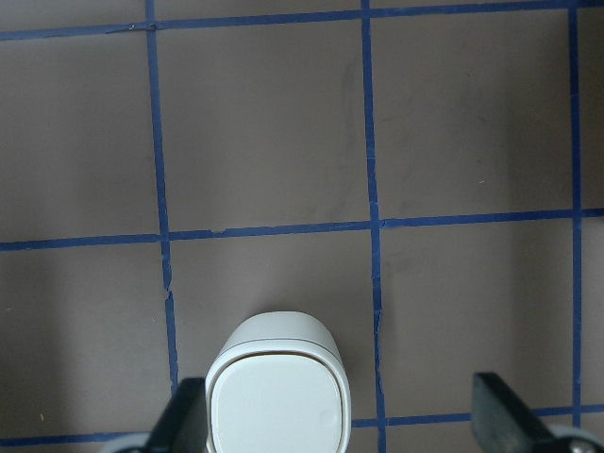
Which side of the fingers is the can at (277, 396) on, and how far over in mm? left: 36 millimeters
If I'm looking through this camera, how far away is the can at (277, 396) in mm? 383 millimeters
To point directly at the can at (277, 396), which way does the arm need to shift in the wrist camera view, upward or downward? down
